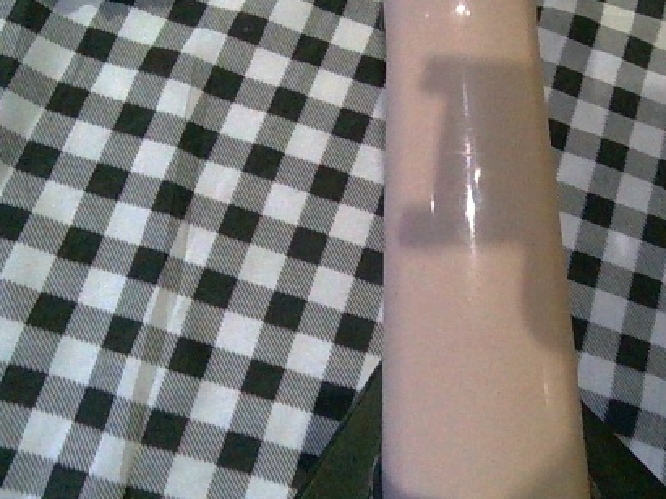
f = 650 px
Prompt: How far away from the viewer does the surface at (297, 342) sit?
Response: ~186 millimeters

Prompt: Find the depth of the surface at (307, 287).
Response: ~190 millimeters

Prompt: Estimate the distance from the camera to the brush handle at (473, 214).
Response: ~79 millimeters

Prompt: How far does the camera sit from the surface at (469, 23)?
Response: ~87 millimeters

Prompt: Which is nearest the camera out of the surface at (354, 38) and the surface at (543, 360)?
Response: The surface at (543, 360)

Prompt: How far away from the viewer does the surface at (418, 159) sit?
Response: ~84 millimeters

Prompt: How far would I have to move to get from the brush handle at (473, 214) to the surface at (307, 287) in a straight line?
Response: ~115 millimeters

Prompt: Determine whether the surface at (569, 52) is located at a distance greater than 500 millimeters from the camera. Reply YES or NO.
Response: NO

